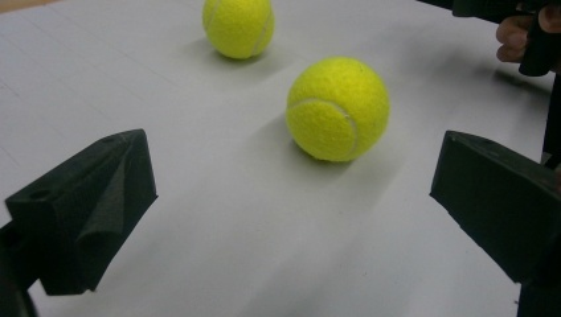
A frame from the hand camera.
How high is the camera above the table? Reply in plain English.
The lens's height over the table is 145 mm.
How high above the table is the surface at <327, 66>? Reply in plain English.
Measured up from the table, the surface at <327, 66> is at 62 mm.
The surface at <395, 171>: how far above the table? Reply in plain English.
The surface at <395, 171> is 0 mm above the table.
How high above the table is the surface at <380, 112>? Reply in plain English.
Relative to the table, the height of the surface at <380, 112> is 47 mm.
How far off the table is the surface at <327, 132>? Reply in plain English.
The surface at <327, 132> is 38 mm above the table.
